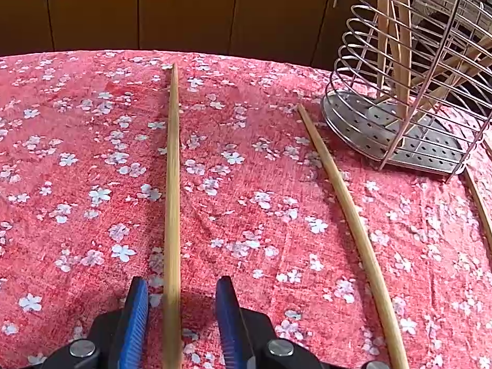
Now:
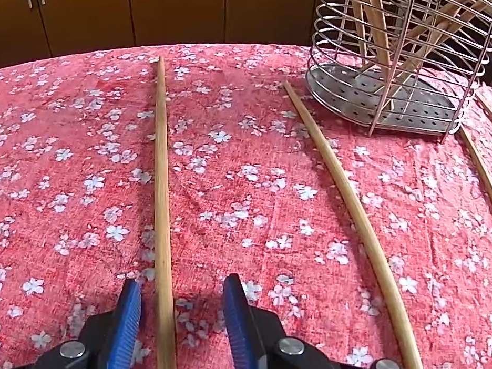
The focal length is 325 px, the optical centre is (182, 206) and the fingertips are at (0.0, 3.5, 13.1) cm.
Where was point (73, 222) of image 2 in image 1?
[77, 236]
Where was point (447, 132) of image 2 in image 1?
[453, 172]
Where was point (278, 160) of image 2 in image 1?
[291, 188]
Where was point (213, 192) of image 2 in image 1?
[224, 218]
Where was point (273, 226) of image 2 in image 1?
[283, 259]
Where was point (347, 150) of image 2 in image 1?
[358, 184]
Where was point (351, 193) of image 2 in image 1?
[361, 230]
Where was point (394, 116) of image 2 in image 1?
[404, 153]
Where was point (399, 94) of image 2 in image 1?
[412, 132]
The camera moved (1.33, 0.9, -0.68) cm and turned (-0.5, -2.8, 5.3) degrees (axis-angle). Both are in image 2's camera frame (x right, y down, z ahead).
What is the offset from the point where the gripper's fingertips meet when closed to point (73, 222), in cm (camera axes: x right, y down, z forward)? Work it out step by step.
Match in image 1: (77, 236)
Lens distortion: small
Without the rotation = (77, 236) rotated by (0.5, 2.8, -5.3) degrees = (97, 241)
Shift in x = 97 − 73 = 24 px
Pixels from centre = 97 − 182 = -85 px
Depth = (focal length × move right − pixels from centre × move ahead) ÷ shift = (325 × 1.33 − (-85) × (-0.68)) ÷ 24 = (432.25 − 57.8) ÷ 24 = 374.45 ÷ 24 = 15.6 cm
Right of the camera ≈ -5.4 cm
Down from the camera ≈ 0.8 cm
From the fingertips = (right, down, depth) − fingertips = (-5.4, 0.8, 15.6) − (0.0, 3.5, 13.1) = (-5.4, -2.7, 2.5) cm
Would the fingertips close on that exact spot? no
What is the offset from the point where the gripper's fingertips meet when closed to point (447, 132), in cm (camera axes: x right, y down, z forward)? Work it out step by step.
Match in image 1: (453, 172)
Lens distortion: too large to triangulate
Estimated depth ≈ 17.9 cm
Right of the camera ≈ 19.9 cm
Down from the camera ≈ -5.6 cm
From the fingertips = (right, down, depth) − fingertips = (19.9, -5.6, 17.9) − (0.0, 3.5, 13.1) = (19.9, -9.1, 4.8) cm
Would the fingertips close on that exact spot? no
